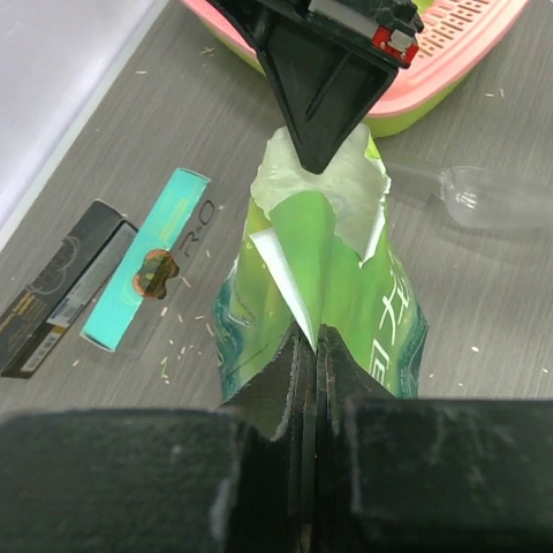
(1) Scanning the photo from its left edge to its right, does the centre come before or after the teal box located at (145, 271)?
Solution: after
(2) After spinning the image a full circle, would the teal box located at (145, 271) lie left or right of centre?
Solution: left
